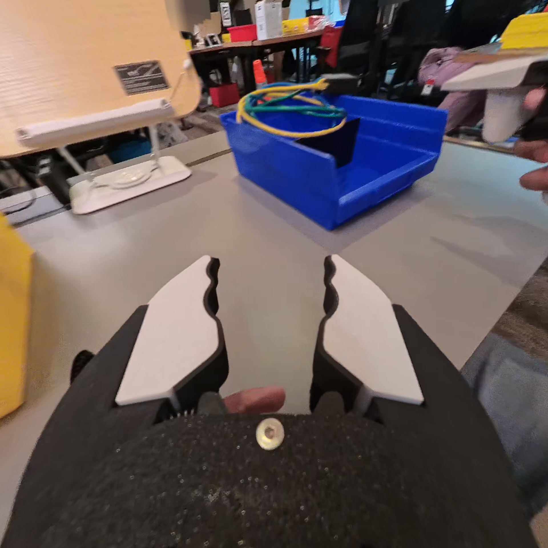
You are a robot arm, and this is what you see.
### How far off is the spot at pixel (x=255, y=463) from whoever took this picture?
4.5 cm

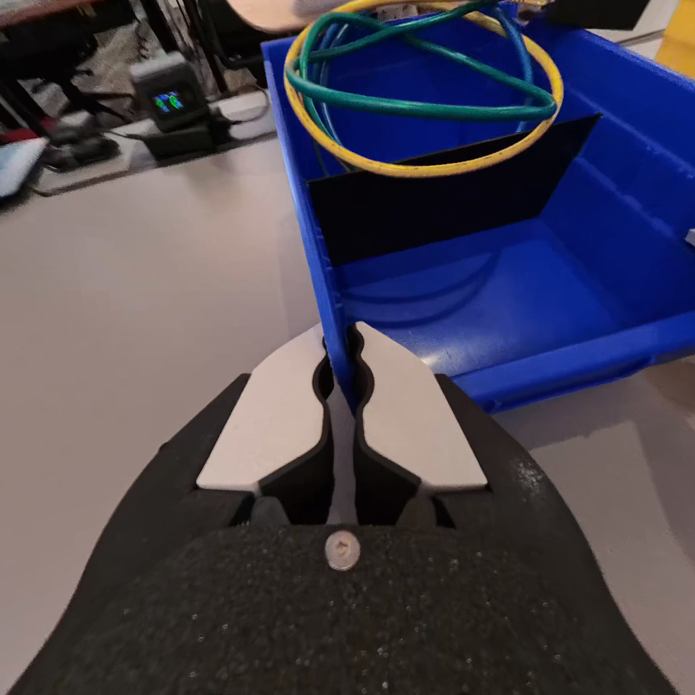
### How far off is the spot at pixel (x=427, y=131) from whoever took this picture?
27.7 cm

